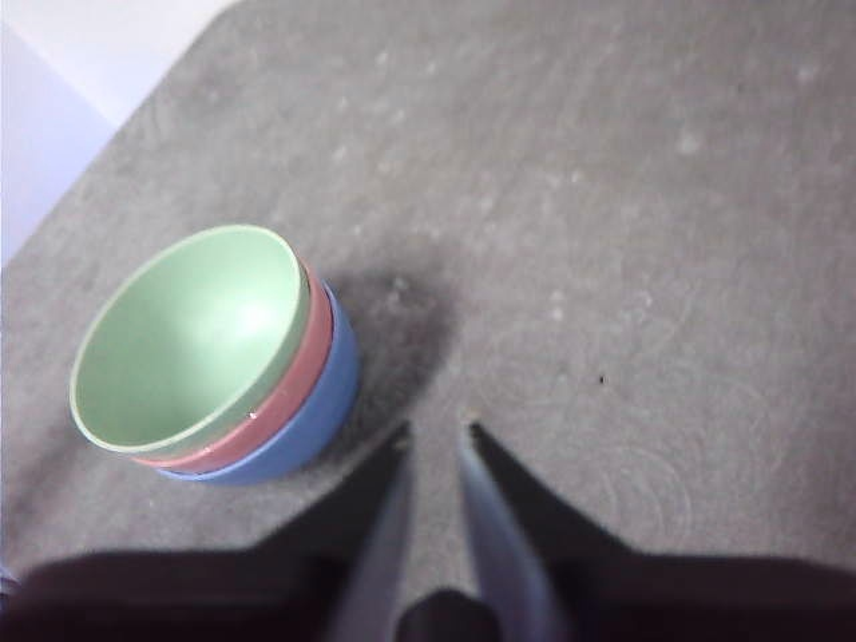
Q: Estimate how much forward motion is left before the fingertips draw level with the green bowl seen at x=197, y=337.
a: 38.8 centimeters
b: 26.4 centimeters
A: b
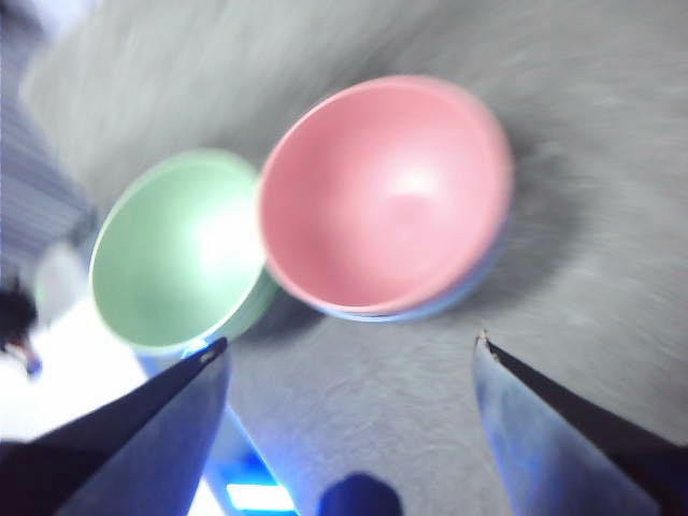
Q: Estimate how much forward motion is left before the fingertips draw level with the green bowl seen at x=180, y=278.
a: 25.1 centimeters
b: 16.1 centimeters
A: a
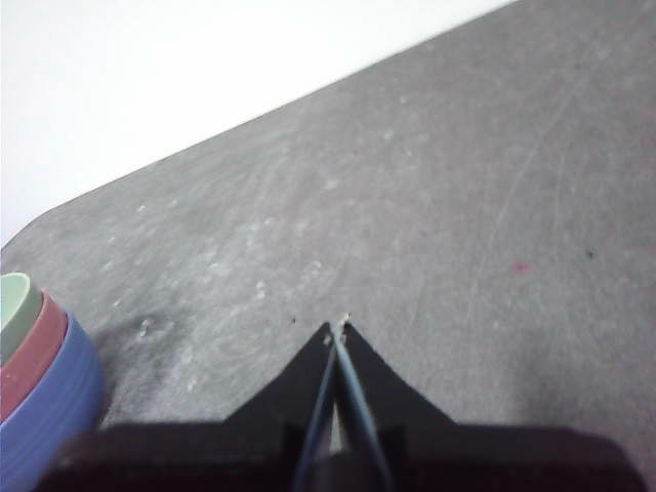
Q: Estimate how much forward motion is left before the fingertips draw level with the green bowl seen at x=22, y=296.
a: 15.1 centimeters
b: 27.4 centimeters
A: a
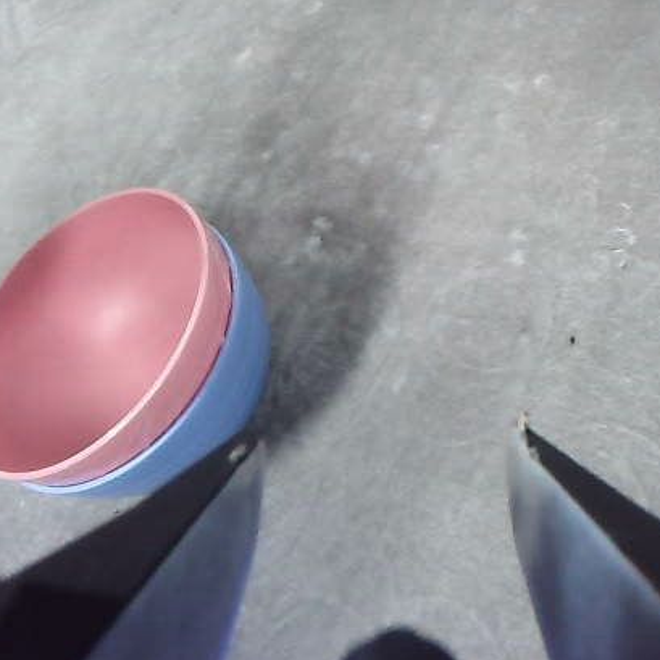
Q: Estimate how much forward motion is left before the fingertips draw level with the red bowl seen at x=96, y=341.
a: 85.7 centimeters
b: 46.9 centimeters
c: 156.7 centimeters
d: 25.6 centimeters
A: d
